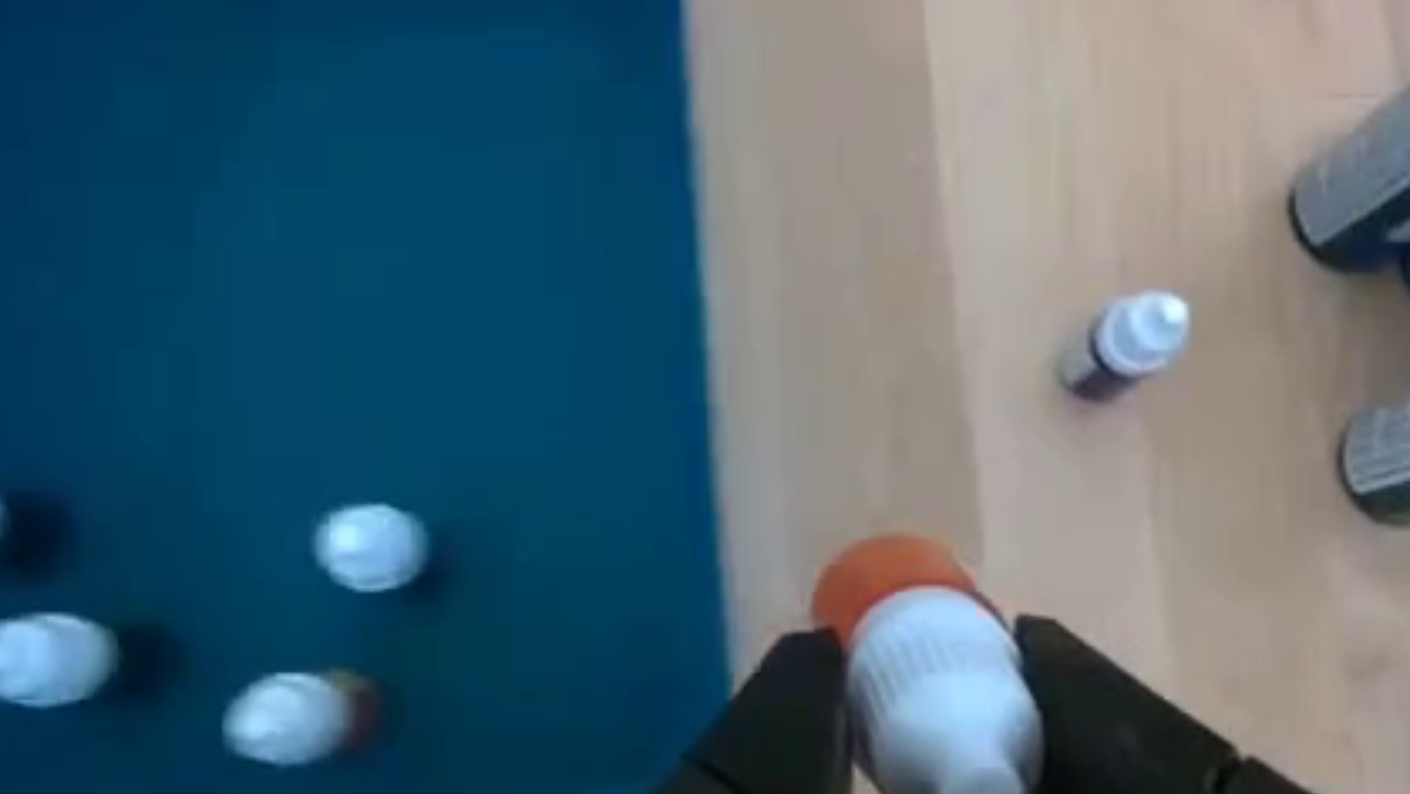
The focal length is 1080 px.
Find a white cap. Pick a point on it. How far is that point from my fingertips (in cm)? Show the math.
Where the fingertips would meet: at (930, 659), depth ≈ 10.9 cm
White cap: at (42, 657), depth ≈ 22.0 cm
Forward = object depth - fingertip depth = 22.0 - 10.9 = 11.1 cm
Right of the fingertips ≈ -17.3 cm
Down from the fingertips ≈ 1.9 cm
Distance = √(forward² + right² + down²) = √(11.1² + (-17.3)² + 1.9²) = 20.6 cm
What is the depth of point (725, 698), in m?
0.265
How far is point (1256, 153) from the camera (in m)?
0.316
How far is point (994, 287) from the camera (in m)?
0.298
